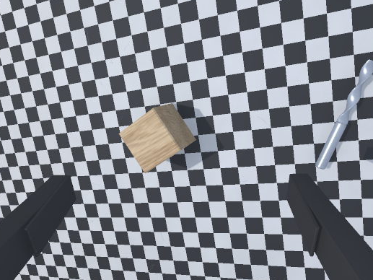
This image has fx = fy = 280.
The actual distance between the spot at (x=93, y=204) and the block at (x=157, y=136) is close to 163 mm.
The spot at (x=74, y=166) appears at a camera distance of 362 mm.
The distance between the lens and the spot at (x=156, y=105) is 304 mm.
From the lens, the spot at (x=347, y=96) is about 238 mm away.
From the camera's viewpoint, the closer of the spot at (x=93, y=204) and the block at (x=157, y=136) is the block at (x=157, y=136).
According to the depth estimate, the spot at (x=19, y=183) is 403 mm from the camera.
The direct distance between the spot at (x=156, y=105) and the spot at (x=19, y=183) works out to 243 mm.
